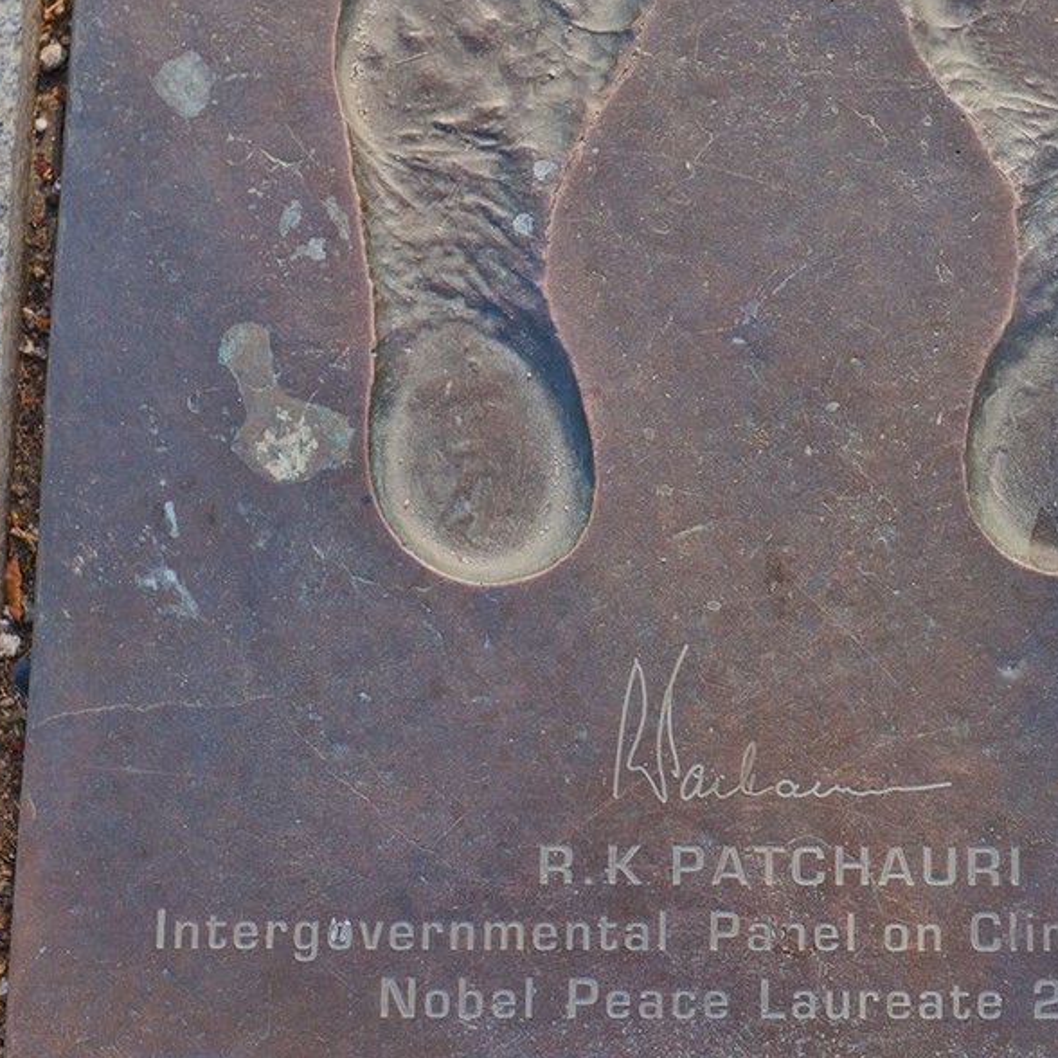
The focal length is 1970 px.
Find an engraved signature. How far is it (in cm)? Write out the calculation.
Position in the image: (691, 778)
Opposite edges: (619, 733), (952, 785)
Apparent size = √((952 − 619)² + (785 − 733)²) = 337 px
Real size ≈ 10.0 cm
Distance = focal length × real size / apparent size = 1970 × 10.0 / 337 = 58.5 cm
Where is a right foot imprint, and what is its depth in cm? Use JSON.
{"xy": [483, 152], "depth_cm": 59.4}
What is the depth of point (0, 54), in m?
0.615
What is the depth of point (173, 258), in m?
0.604
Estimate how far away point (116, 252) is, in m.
0.604
